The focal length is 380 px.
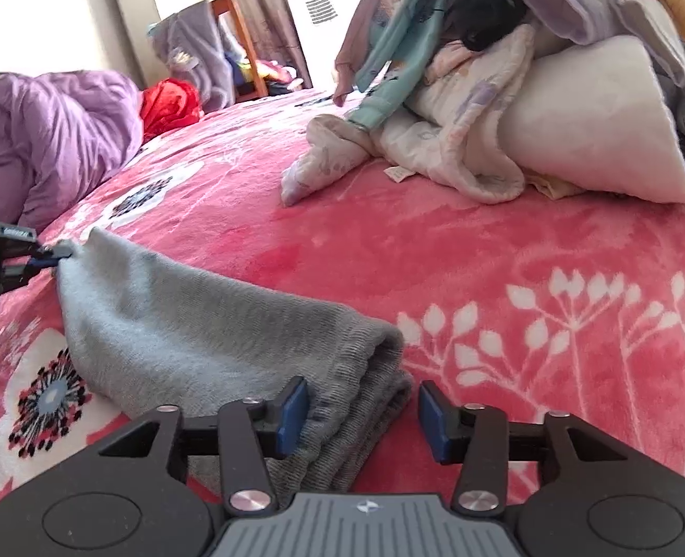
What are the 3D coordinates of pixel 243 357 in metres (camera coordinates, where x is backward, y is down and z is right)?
(-0.167, 0.035, -0.044)

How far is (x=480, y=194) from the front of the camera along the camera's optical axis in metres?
0.26

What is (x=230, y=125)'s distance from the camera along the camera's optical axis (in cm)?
78.8

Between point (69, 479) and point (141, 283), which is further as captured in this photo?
point (141, 283)

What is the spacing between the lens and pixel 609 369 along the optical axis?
0.454 feet

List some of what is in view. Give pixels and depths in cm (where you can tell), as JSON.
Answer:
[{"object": "white pillow", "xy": [552, 100], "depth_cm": 21.1}, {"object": "pink flowered blanket", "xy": [552, 257], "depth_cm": 20.2}, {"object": "red cloth", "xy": [169, 105], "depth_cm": 98.9}, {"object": "grey knit garment", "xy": [203, 330], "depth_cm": 18.8}, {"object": "purple quilt", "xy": [41, 137]}]

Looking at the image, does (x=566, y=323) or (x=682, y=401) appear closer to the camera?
(x=682, y=401)

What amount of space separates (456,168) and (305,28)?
201.2 cm

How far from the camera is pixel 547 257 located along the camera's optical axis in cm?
20.3

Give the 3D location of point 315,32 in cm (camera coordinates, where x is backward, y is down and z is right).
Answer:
(-189.3, -140.3, -17.2)

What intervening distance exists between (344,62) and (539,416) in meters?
0.43

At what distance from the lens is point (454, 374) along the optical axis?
16.6 centimetres

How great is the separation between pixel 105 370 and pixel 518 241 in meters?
0.26

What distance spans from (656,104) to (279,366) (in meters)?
0.25

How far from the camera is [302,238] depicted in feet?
0.95

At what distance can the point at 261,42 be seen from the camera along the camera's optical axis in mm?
1824

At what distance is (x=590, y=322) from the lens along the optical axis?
16.0 centimetres

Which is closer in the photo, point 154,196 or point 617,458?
point 617,458
